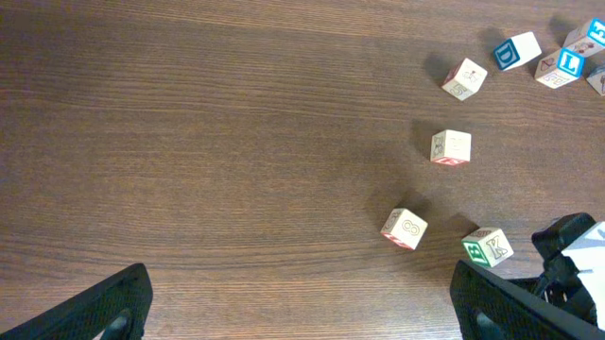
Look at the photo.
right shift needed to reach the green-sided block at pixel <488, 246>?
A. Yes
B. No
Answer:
A.
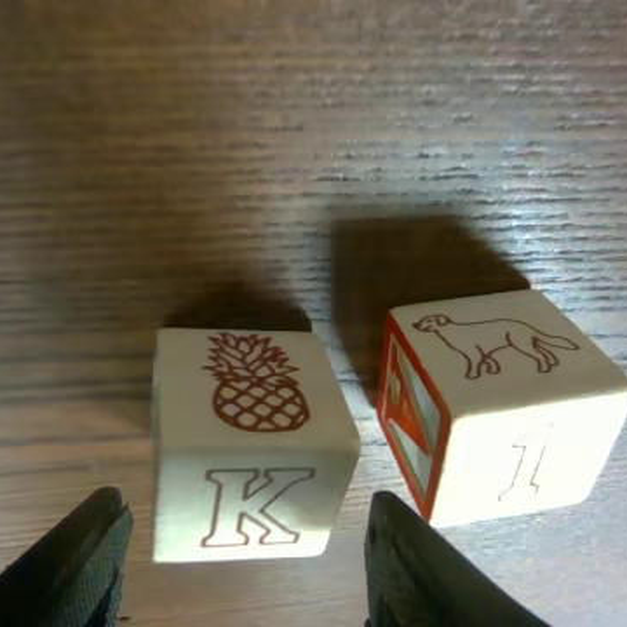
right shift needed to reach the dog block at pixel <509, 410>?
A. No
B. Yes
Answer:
B.
